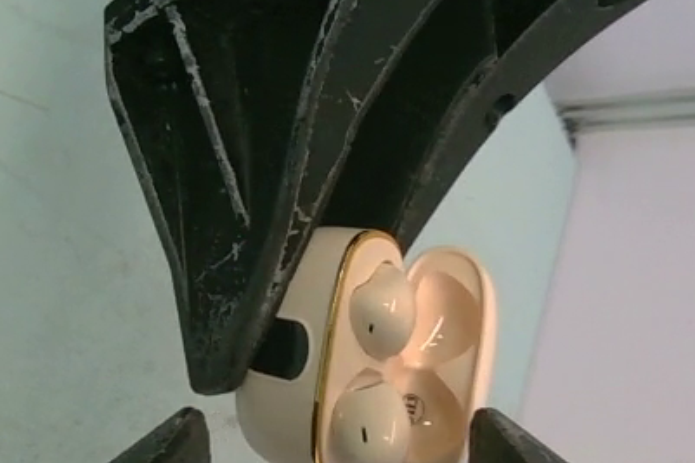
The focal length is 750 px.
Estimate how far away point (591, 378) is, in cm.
82.1
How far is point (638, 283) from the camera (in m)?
0.84
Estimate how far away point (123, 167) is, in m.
0.39
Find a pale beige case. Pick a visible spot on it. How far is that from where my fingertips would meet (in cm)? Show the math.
Where the fingertips would meet: at (335, 422), depth ≈ 14.9 cm
Pale beige case: at (437, 373), depth ≈ 15.8 cm
Ahead = object depth − fingertip depth = 15.8 − 14.9 = 0.9 cm
Right of the fingertips ≈ 2.2 cm
Down from the fingertips ≈ -0.9 cm
Distance = √(ahead² + right² + down²) = √(0.9² + 2.2² + (-0.9)²) = 2.5 cm
